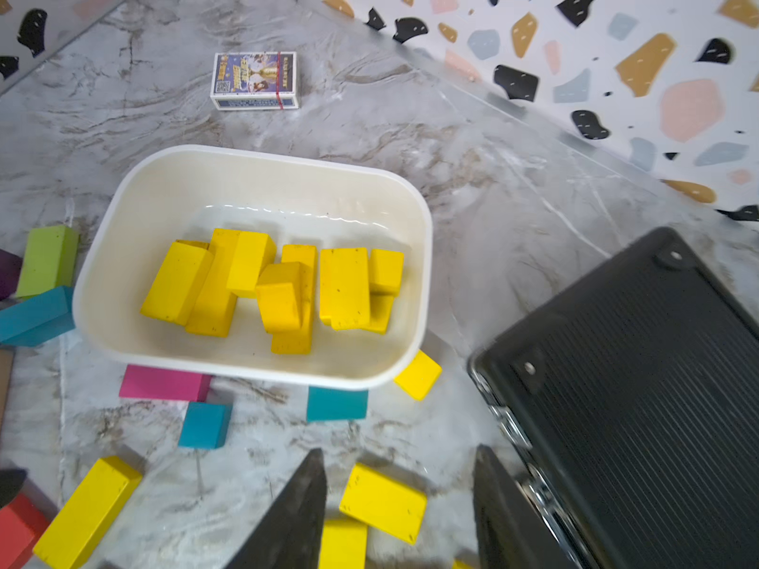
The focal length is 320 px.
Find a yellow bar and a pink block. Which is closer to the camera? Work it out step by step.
Yellow bar: pixel (64, 548), depth ≈ 21.7 cm
Pink block: pixel (146, 382), depth ≈ 25.1 cm
Depths: 21.7 < 25.1
Closer to the camera: yellow bar
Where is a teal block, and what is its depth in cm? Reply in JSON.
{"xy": [32, 321], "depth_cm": 25.0}
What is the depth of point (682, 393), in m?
0.226
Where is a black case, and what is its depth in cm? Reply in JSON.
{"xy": [690, 455], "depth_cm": 21.4}
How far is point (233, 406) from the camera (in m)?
0.263
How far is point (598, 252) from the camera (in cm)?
32.5
